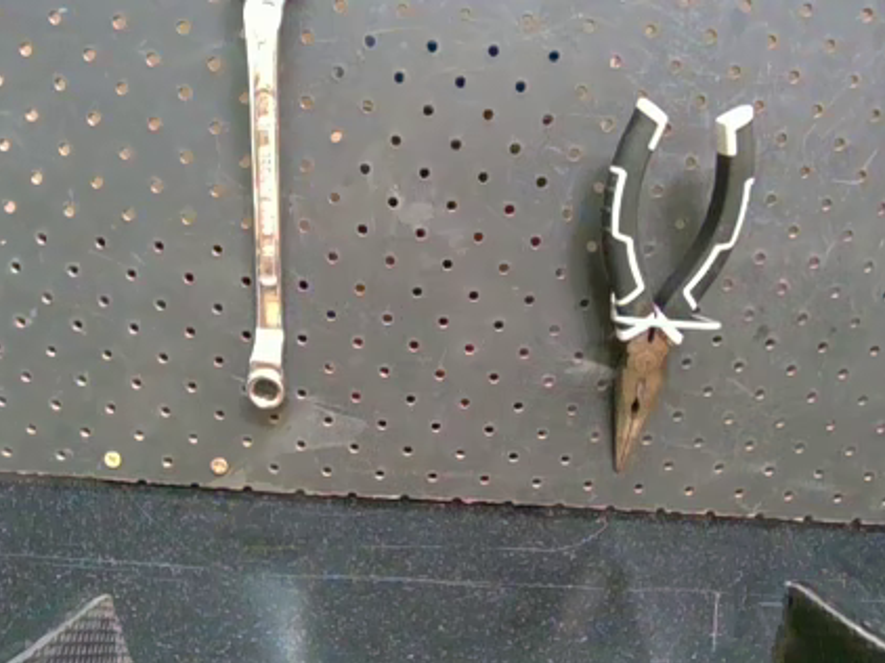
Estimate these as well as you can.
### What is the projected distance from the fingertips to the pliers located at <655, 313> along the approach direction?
8.1 in or so.

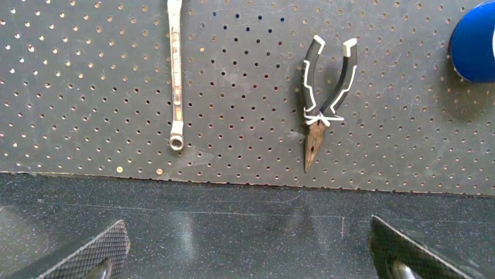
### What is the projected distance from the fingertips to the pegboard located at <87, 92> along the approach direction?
8.2 in or so.

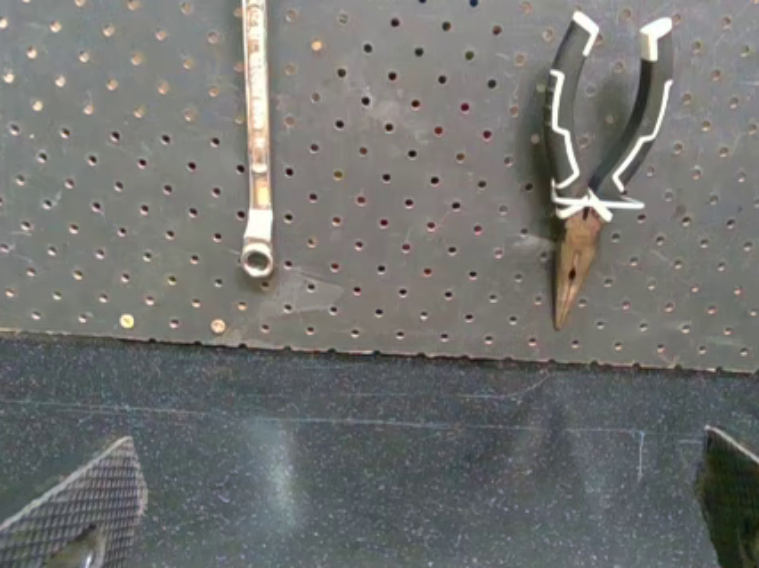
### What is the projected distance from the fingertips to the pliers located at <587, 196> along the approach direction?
8.3 in or so.

